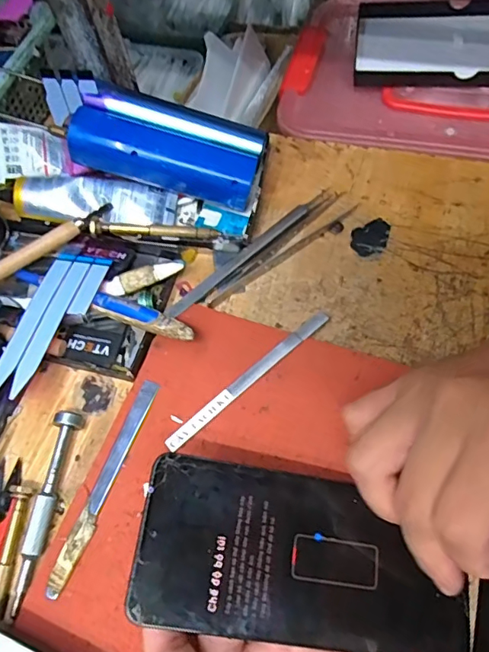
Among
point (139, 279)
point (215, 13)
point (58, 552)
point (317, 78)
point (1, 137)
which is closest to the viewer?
point (58, 552)

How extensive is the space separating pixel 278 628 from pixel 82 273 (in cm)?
24.1

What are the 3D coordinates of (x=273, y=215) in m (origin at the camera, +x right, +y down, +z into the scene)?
(0.022, -0.083, 0.376)

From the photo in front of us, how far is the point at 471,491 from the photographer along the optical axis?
0.20 metres

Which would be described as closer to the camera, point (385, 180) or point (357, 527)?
point (357, 527)

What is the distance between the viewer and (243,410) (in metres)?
0.31

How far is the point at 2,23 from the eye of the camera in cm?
41.7

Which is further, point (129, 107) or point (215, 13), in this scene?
point (215, 13)

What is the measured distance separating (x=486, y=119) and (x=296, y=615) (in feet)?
1.36

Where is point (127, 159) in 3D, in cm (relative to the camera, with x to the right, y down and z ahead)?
(-8.1, -11.6, 35.1)

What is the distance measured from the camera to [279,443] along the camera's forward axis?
11.65 inches

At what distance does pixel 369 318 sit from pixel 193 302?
11.9 centimetres

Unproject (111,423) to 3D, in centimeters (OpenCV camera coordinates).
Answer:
(-8.4, 6.2, 31.8)

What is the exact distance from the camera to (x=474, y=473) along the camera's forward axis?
0.20m

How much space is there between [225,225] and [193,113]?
0.278 ft

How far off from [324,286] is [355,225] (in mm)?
56

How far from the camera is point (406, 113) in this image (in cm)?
44.9

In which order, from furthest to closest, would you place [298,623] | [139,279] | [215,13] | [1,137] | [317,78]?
1. [215,13]
2. [317,78]
3. [1,137]
4. [139,279]
5. [298,623]

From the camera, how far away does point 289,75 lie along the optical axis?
1.567 feet

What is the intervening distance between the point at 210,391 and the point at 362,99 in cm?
32.4

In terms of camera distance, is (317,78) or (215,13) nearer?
(317,78)

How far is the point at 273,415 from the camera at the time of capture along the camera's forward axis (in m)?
0.30

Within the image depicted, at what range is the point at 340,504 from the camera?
0.25 metres
